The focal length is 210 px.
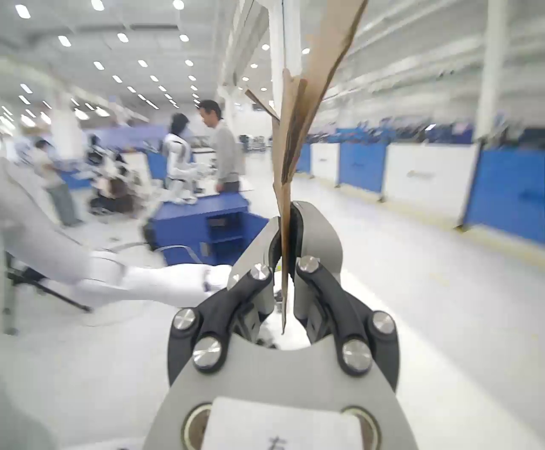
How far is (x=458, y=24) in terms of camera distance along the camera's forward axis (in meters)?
3.146

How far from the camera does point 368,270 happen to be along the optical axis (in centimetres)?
204.9

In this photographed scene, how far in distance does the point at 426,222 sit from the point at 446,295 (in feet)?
5.236

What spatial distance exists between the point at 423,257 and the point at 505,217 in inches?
43.22

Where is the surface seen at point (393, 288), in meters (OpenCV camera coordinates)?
(0.982, 0.679, 1.797)

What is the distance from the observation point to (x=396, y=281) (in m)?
1.878

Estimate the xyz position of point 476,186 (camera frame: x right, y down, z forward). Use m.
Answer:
(2.375, -0.312, 2.460)

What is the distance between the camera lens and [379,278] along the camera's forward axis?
193.3 cm

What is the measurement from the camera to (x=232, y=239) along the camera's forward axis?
1533mm

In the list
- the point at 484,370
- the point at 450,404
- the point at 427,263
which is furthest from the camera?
the point at 427,263

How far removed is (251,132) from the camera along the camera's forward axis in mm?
6312

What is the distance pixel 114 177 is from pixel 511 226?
6.321m

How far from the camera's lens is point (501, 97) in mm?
2422

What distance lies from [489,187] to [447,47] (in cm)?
280.1

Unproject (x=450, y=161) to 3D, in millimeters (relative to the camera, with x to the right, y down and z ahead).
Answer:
(2249, -682, 2720)

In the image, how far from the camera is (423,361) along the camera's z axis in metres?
0.520

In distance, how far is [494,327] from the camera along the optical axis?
1.340 m

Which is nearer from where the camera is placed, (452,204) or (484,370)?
(484,370)

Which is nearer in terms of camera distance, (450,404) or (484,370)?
(450,404)

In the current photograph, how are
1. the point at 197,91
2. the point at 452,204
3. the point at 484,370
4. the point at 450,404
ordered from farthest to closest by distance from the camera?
the point at 197,91
the point at 452,204
the point at 484,370
the point at 450,404

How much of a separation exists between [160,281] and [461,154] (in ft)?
11.481

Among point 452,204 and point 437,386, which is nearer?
point 437,386

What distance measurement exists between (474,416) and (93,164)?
6037mm
